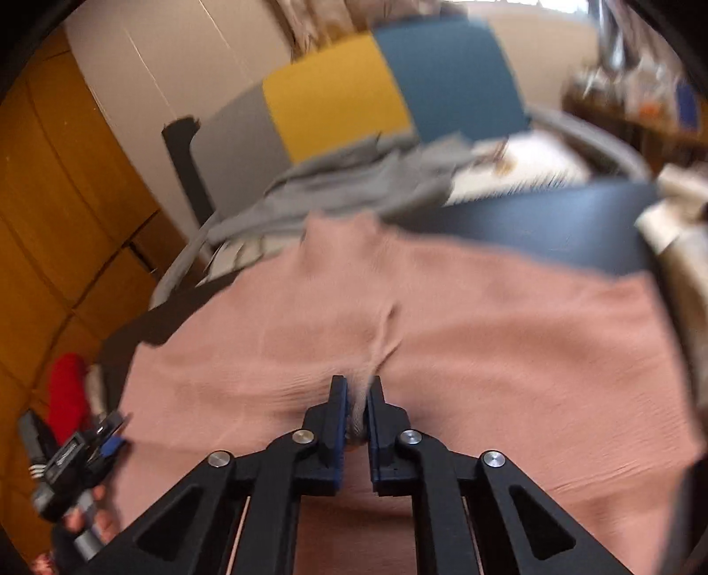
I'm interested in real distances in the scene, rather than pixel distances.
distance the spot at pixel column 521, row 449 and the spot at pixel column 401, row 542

7.2 centimeters.

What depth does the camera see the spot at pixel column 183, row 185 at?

90.2 centimeters.

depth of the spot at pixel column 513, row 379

12.4 centimeters.

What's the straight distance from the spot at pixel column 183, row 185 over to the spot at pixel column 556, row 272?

124.4 centimeters.

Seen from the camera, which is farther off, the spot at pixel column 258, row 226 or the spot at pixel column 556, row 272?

The spot at pixel column 258, row 226.

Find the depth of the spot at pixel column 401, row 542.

9.2 centimeters.

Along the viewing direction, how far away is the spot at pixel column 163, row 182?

103.2 centimeters.

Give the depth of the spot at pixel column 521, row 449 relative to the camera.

9.9 centimeters.

